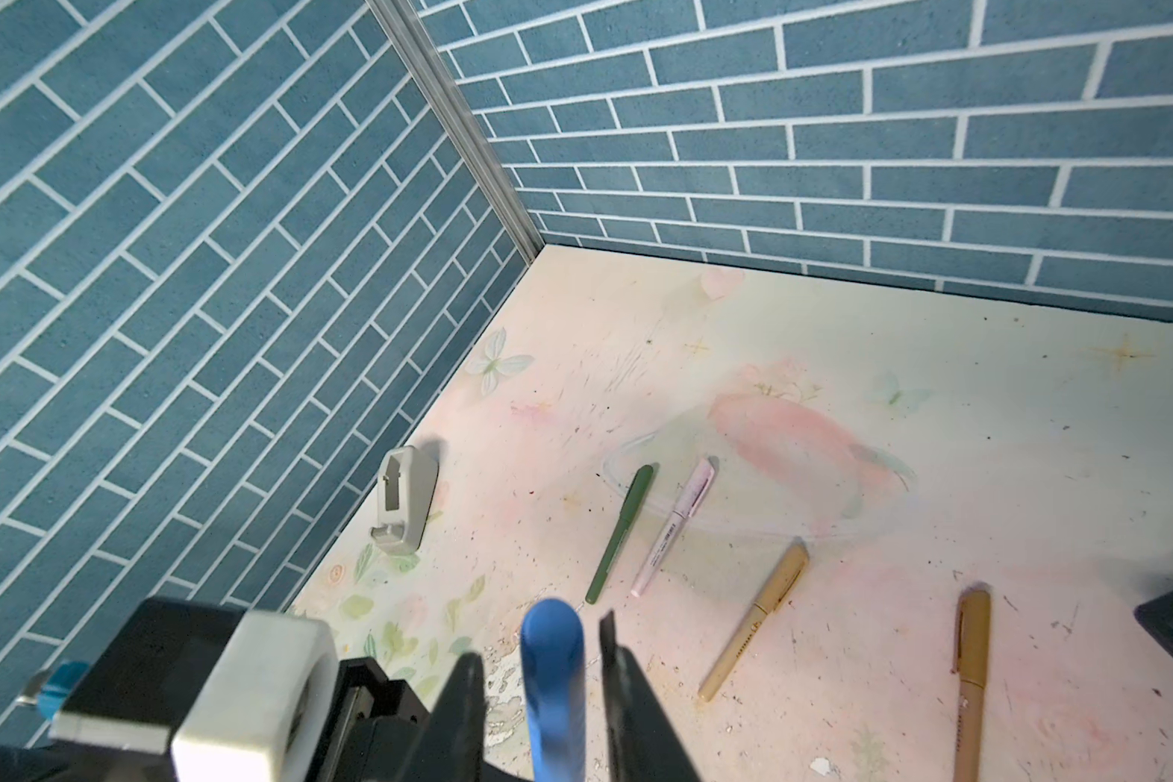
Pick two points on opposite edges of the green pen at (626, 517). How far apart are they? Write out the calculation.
Real span: about 14.0 cm
Opposite edges: (590, 602), (649, 464)
Apparent span = sqrt((649 - 590)^2 + (602 - 464)^2) = 150 px
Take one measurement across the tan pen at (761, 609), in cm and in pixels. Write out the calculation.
Real span: about 14.2 cm
Opposite edges: (701, 700), (805, 545)
Apparent span = sqrt((805 - 701)^2 + (700 - 545)^2) = 187 px
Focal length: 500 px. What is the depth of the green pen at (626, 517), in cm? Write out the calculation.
Distance from the camera = focal length * real span / apparent span = 500 * 14.0 / 150 = 46.7 cm
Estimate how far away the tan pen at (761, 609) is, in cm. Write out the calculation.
Distance from the camera = focal length * real span / apparent span = 500 * 14.2 / 187 = 38.0 cm
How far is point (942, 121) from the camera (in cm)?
38.3
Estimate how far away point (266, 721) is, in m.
0.103
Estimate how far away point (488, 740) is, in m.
0.455
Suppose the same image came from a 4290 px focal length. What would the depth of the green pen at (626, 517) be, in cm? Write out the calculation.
Distance from the camera = focal length * real span / apparent span = 4290 * 14.0 / 150 = 400.4 cm
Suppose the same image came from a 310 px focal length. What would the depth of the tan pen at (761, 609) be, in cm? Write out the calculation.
Distance from the camera = focal length * real span / apparent span = 310 * 14.2 / 187 = 23.5 cm
